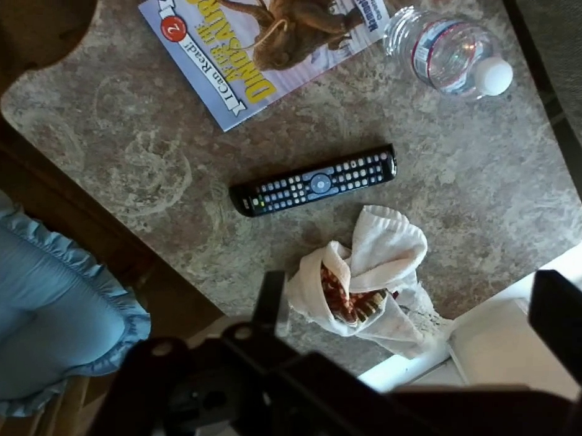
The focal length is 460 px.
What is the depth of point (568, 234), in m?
0.72
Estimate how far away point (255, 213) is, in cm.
57.2
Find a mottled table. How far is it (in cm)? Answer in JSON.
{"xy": [473, 179], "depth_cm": 63.7}
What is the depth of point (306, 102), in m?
0.54
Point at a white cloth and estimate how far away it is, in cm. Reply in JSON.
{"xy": [389, 249], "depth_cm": 64.0}
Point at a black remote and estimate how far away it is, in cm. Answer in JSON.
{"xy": [315, 182], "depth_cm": 55.5}
